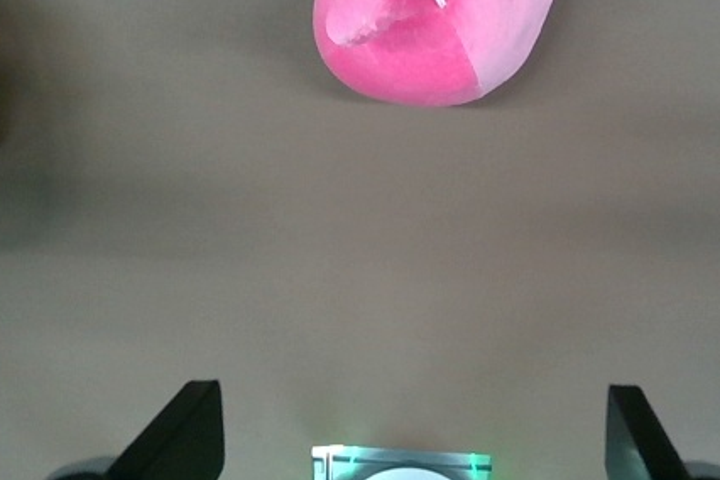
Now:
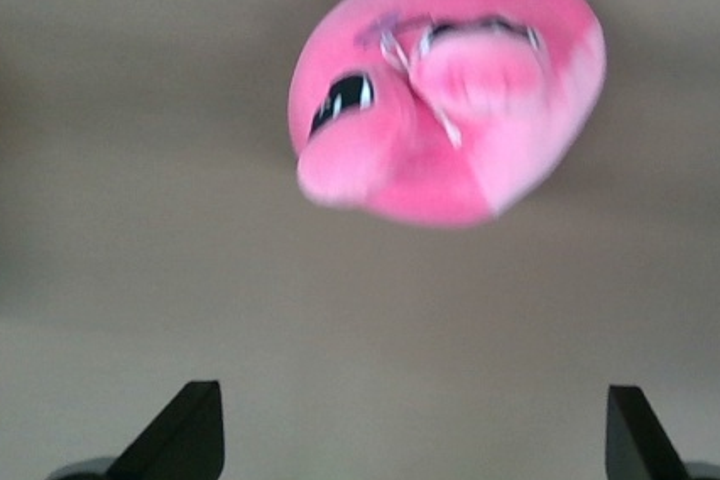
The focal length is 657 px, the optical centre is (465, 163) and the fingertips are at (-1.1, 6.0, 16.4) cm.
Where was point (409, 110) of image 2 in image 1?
out of view
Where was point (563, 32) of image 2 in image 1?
out of view
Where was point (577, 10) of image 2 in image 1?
out of view
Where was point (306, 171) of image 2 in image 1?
[331, 23]
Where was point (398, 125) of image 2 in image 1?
out of view
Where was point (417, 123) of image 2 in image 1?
out of view
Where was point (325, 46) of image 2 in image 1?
out of view
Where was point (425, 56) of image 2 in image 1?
out of view
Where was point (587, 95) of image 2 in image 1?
out of view
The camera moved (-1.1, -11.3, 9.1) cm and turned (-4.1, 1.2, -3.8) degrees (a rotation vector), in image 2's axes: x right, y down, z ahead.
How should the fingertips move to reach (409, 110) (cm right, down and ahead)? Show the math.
Match in image 1: out of view, so can't triangulate
Estimated depth: about 25.8 cm
Right of the camera = (x - centre x) * depth / focal length = (409 - 465) * 25.8 / 657 = -2.2 cm
Down from the camera = (y - centre y) * depth / focal length = (110 - 163) * 25.8 / 657 = -2.1 cm
Offset = (right, down, depth) - fingertips = (-2.2, -2.1, 25.8) - (-1.1, 6.0, 16.4) = (-1.1, -8.1, 9.4) cm
Would the fingertips close on that exact spot? no
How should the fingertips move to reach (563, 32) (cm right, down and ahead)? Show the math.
Match in image 1: out of view, so can't triangulate
Estimated depth: about 33.1 cm
Right of the camera = (x - centre x) * depth / focal length = (563 - 465) * 33.1 / 657 = 4.9 cm
Down from the camera = (y - centre y) * depth / focal length = (32 - 163) * 33.1 / 657 = -6.6 cm
Offset = (right, down, depth) - fingertips = (4.9, -6.6, 33.1) - (-1.1, 6.0, 16.4) = (6.0, -12.6, 16.7) cm
Would the fingertips close on that exact spot? no
